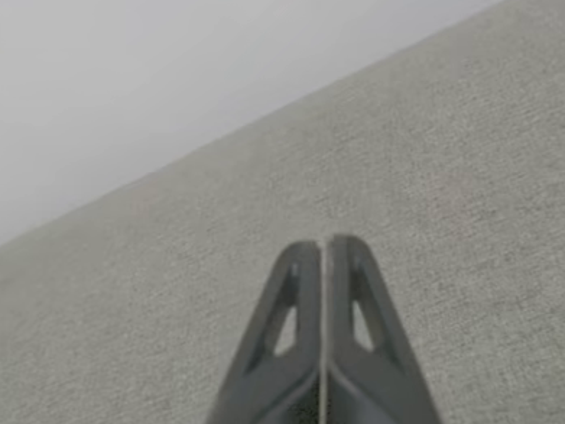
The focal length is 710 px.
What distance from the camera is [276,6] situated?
581 millimetres

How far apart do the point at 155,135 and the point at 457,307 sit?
0.444 metres

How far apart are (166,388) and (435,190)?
0.446 ft

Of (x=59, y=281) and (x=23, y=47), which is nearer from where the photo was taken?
(x=59, y=281)

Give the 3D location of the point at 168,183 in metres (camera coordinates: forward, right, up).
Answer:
(0.449, -0.071, 0.018)

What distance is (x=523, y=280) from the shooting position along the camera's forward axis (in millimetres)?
241

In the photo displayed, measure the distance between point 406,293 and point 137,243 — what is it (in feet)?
0.621

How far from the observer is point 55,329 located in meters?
0.379

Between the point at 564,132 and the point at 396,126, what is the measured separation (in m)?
0.088

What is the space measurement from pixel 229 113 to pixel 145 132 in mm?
77

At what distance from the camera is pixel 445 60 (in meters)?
0.372

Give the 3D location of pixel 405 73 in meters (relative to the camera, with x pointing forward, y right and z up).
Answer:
(0.384, 0.068, 0.076)

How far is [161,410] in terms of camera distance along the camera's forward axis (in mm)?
291

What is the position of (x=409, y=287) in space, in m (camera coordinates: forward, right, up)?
(0.265, 0.047, -0.027)

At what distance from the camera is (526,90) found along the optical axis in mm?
314

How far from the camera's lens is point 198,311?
322mm

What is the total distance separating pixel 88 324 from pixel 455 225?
7.59 inches

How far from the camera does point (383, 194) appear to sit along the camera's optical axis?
31.3 centimetres

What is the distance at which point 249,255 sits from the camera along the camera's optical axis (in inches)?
13.11
